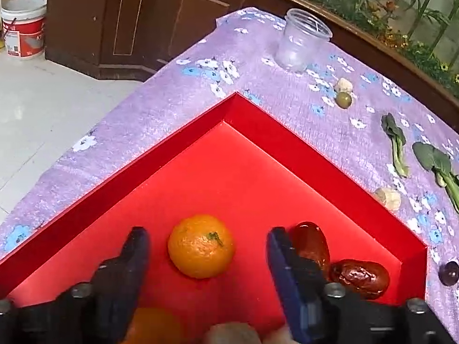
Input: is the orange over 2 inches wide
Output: no
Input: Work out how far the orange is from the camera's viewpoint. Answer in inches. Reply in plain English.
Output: The depth of the orange is 5.7 inches.
